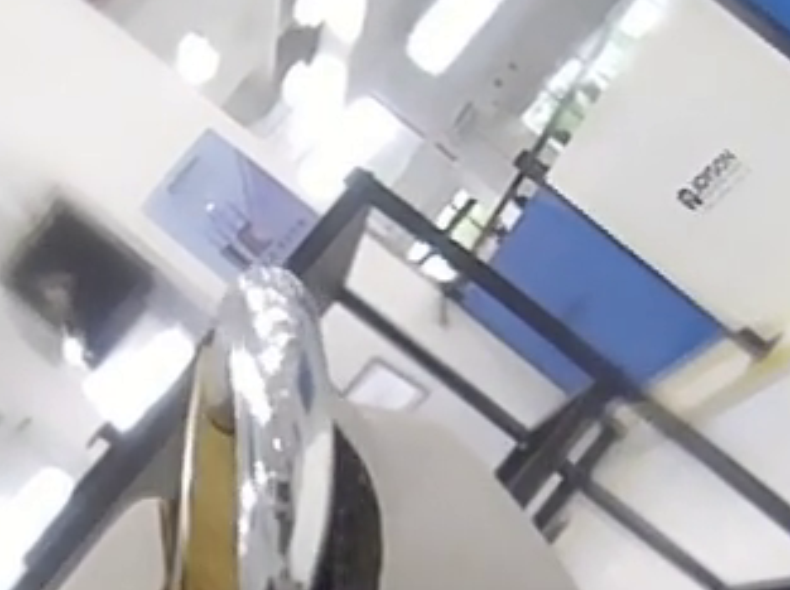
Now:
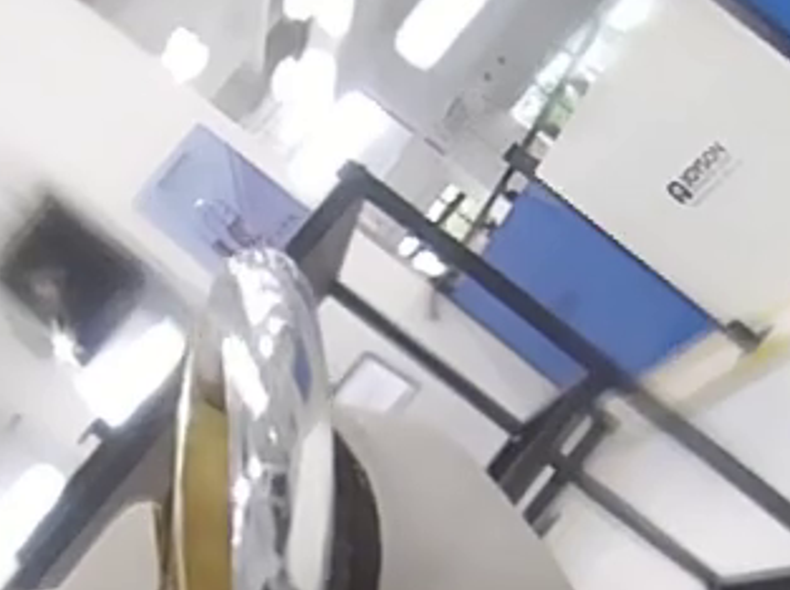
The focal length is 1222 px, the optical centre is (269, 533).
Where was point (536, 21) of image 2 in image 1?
[546, 27]
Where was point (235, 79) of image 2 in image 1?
[246, 84]
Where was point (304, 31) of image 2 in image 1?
[314, 37]
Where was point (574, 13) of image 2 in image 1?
[584, 20]
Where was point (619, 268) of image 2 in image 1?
[628, 275]
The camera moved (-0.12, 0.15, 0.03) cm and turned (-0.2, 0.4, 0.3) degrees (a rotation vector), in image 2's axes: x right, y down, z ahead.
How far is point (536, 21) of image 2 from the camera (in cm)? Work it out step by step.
In image 1: (546, 27)
Lens distortion: small
Corrected for the turn = (546, 27) rotated by (0.2, -0.4, -0.3) degrees = (535, 21)
Shift in x = 535 − 536 = -1 px, too small to triangulate
Depth ≈ 591.1 cm
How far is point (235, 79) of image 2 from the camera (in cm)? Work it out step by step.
In image 1: (246, 84)
Lens distortion: small
Corrected for the turn = (246, 84) rotated by (0.2, -0.4, -0.3) degrees = (235, 79)
Shift in x = 235 − 235 = 0 px, too small to triangulate
Depth ≈ 626.2 cm
